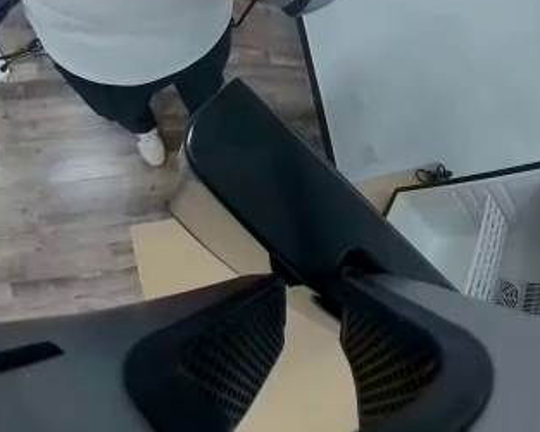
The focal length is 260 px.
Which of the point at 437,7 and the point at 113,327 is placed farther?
the point at 437,7

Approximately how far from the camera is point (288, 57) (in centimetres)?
141.1

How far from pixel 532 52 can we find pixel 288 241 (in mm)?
938

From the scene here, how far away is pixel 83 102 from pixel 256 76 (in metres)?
0.916

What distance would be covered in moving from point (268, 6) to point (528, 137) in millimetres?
1644

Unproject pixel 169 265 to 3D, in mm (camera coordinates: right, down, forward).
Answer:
(-196, 101, 525)

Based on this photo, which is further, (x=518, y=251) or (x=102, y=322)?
(x=518, y=251)

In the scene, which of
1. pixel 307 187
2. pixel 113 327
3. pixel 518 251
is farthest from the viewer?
pixel 518 251

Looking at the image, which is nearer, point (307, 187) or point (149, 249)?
point (307, 187)

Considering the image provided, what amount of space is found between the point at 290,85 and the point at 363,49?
0.524m

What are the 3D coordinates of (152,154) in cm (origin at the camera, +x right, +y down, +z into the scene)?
(-53.0, -25.1, 111.9)

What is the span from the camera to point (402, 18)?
766mm

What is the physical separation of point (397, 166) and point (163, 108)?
1158 millimetres

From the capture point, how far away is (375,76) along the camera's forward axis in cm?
100.8

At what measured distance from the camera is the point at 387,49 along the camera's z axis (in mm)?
894

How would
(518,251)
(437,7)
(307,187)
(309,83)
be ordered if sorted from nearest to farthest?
1. (307,187)
2. (518,251)
3. (437,7)
4. (309,83)

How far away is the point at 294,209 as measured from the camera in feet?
0.342

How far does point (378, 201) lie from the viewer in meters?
0.736

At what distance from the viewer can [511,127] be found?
22.79 inches

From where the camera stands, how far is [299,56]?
56.51 inches

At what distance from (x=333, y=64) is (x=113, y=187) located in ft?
4.200

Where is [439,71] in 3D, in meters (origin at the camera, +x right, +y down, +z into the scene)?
(0.625, -0.506, 0.733)

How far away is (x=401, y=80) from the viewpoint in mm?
894
